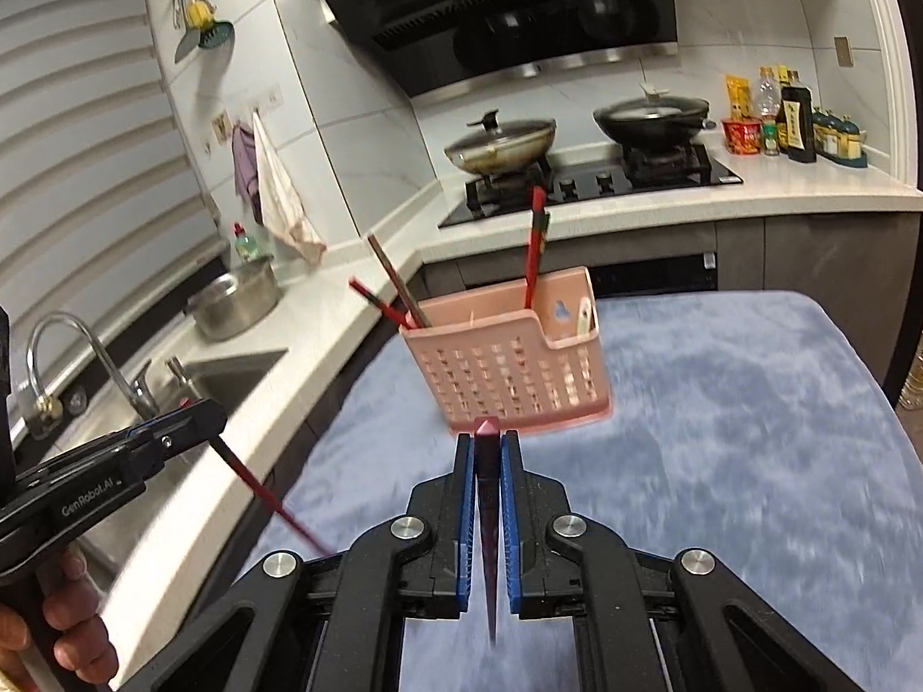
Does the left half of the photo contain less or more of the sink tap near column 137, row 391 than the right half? more
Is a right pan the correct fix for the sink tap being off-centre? no
